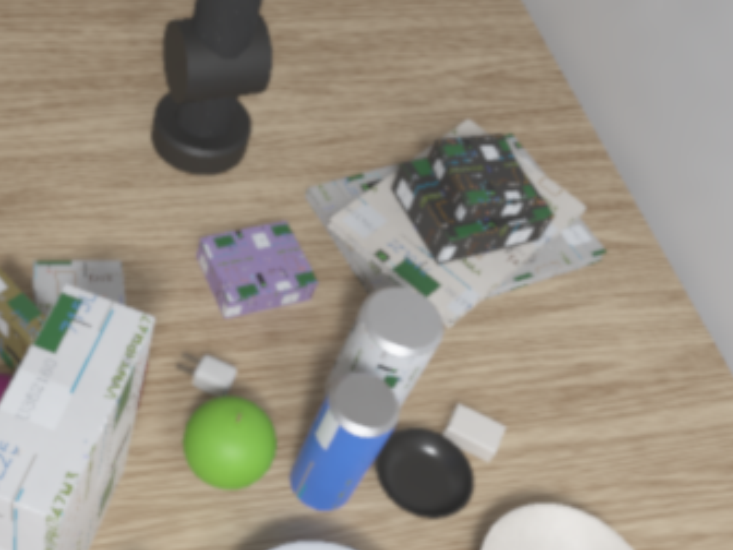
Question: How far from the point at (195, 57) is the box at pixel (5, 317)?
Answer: 29.4 centimeters

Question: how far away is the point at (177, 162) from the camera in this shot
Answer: 103.5 centimeters

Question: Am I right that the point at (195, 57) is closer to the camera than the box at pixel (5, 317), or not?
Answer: Nope

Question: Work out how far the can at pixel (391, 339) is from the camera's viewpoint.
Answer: 83.4 centimeters

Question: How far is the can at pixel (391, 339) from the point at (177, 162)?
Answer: 32.6 centimeters

